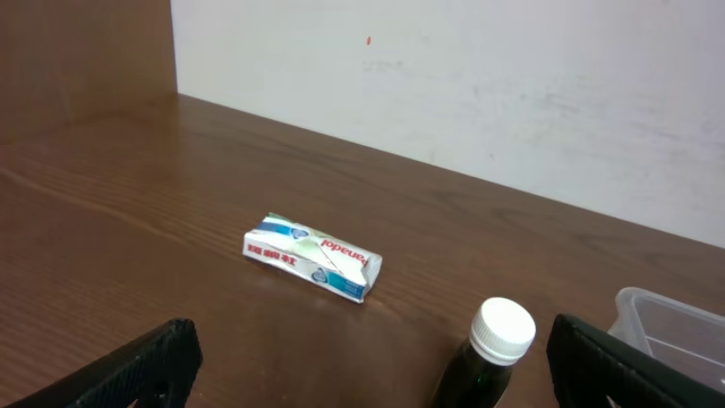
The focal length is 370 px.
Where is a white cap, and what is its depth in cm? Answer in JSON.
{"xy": [502, 328], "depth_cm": 18.2}
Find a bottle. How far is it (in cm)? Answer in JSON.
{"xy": [477, 374], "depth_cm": 19.1}
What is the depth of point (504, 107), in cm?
53.6
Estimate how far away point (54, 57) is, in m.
0.476
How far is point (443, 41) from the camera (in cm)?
51.8
